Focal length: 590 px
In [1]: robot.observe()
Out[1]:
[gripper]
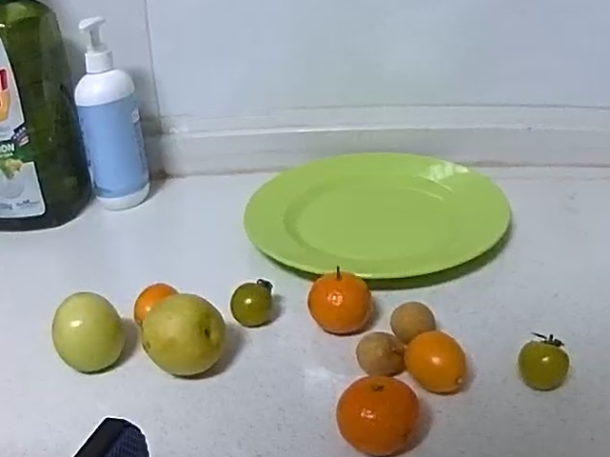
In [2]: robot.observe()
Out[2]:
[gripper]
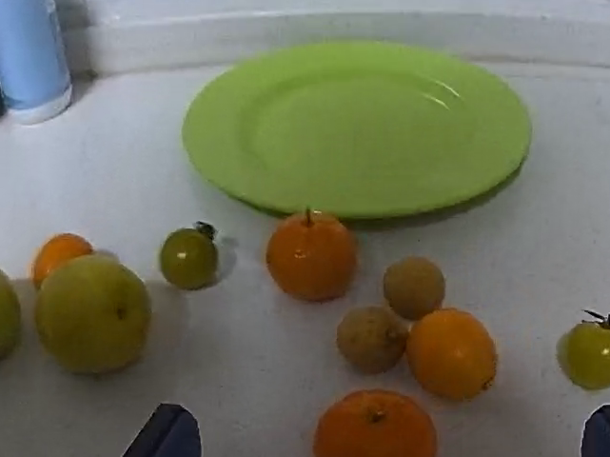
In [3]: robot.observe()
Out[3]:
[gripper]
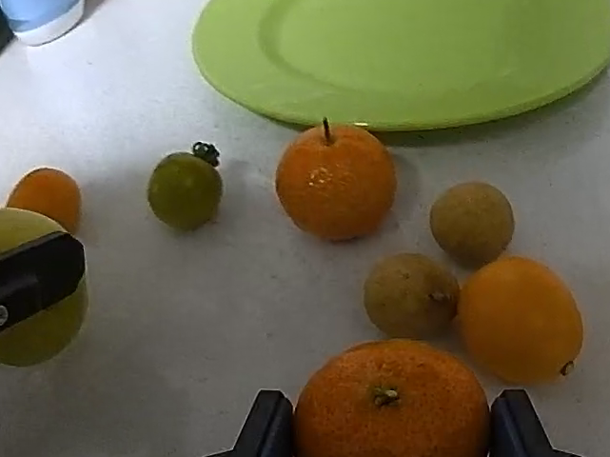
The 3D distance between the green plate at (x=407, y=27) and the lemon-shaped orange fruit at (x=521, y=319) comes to 0.20 meters.
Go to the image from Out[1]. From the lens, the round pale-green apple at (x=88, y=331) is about 0.32 meters away.
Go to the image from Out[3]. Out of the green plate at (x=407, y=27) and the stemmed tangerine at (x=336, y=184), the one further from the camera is the green plate.
